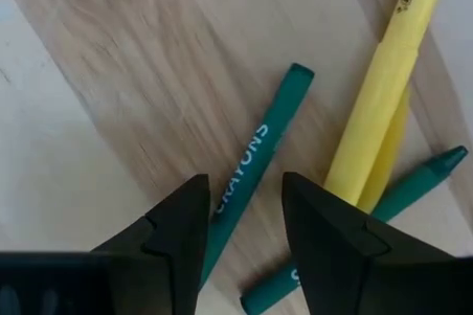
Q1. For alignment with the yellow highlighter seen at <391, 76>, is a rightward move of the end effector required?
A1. Yes.

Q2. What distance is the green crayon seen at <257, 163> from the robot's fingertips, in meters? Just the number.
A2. 0.012

